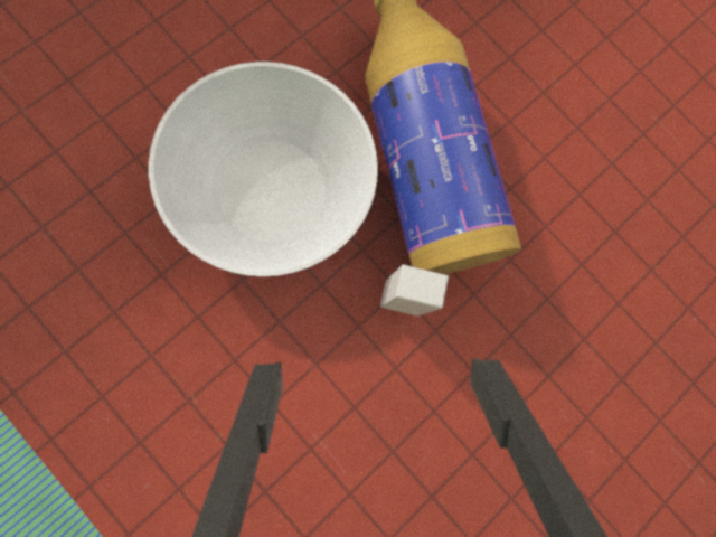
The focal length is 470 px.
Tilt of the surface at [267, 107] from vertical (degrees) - 35°
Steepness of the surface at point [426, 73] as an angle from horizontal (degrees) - 9°
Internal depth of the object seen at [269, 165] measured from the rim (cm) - 4.8cm
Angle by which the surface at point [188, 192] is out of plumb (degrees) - 34°
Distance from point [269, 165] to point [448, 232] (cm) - 14.3cm
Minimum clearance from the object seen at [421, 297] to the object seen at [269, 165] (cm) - 3.4cm
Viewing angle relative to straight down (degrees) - 11°
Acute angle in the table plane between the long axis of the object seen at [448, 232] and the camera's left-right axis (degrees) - 77°
